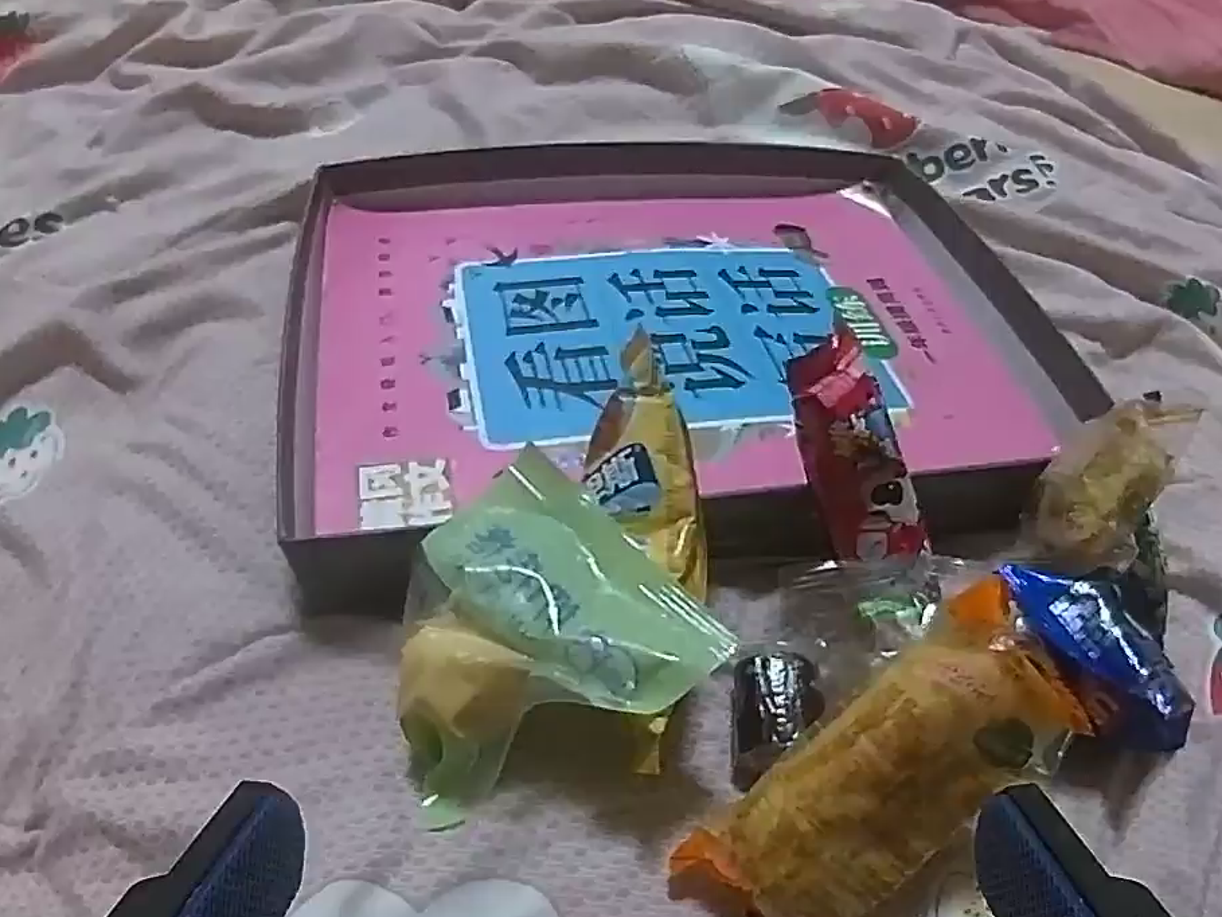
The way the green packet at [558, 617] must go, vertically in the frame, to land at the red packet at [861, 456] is up.
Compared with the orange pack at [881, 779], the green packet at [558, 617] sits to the left in the photo.
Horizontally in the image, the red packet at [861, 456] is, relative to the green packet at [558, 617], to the right.
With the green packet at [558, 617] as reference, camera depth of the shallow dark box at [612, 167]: farther.
